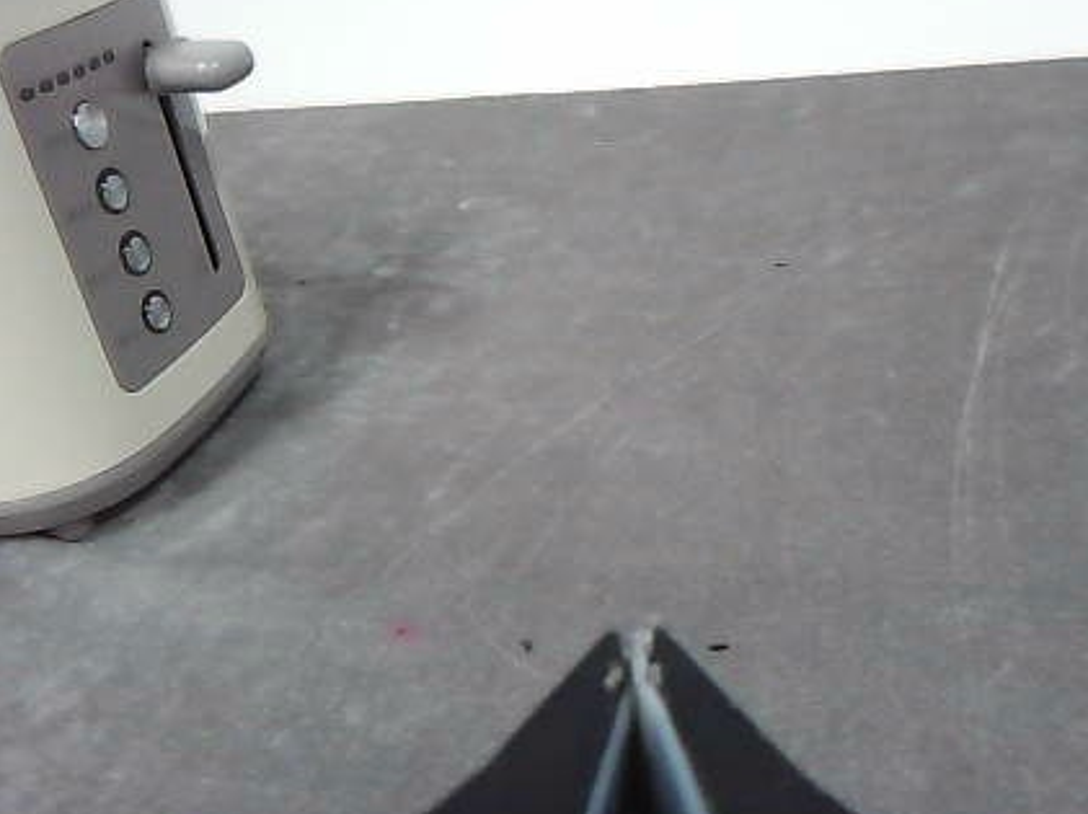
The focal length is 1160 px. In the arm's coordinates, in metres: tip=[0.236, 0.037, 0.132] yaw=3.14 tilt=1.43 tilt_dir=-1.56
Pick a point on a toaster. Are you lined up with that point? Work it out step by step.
Toaster: at (32, 316)
Spot straight below the gripper: below the picture
Offset right in the picture ≈ -0.180 m
Offset up in the picture ≈ 0.224 m
Picture right, in the arm's axes = (cos(yaw), sin(yaw)) = (cos(3.14), sin(3.14)) = (-1.000, 0.002)
Picture up, in the arm's axes = (-sin(yaw), cos(yaw)) = (-0.002, -1.000)
Move = offset right · picture right + offset up · picture up = -0.180 · (-1.000, 0.002) + 0.224 · (-0.002, -1.000) = (0.180, -0.224) m
New position = tip + move = (0.236, 0.037) + (0.180, -0.224) = (0.416, -0.187) m
Distance to move = √(0.180² + (-0.224)²) = 0.287 m
Lined up (within 0.02 m)? 0.287 ≥ 0.02, so no
